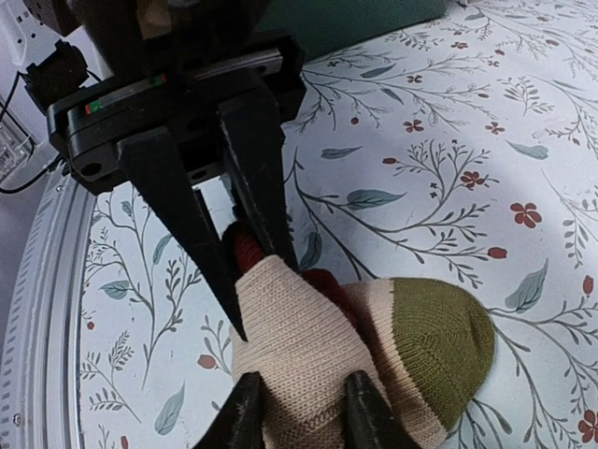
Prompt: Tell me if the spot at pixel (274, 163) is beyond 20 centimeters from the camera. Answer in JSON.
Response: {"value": false}

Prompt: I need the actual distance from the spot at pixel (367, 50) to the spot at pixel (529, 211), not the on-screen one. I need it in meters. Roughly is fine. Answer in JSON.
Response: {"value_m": 0.23}

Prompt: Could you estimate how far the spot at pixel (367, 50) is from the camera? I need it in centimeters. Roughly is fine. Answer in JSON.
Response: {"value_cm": 28}

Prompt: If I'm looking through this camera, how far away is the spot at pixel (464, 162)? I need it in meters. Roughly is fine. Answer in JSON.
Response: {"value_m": 0.16}

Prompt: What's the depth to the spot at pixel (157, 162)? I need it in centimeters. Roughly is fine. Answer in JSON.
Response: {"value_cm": 9}

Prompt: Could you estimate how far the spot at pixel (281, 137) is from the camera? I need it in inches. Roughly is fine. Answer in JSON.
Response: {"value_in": 4}

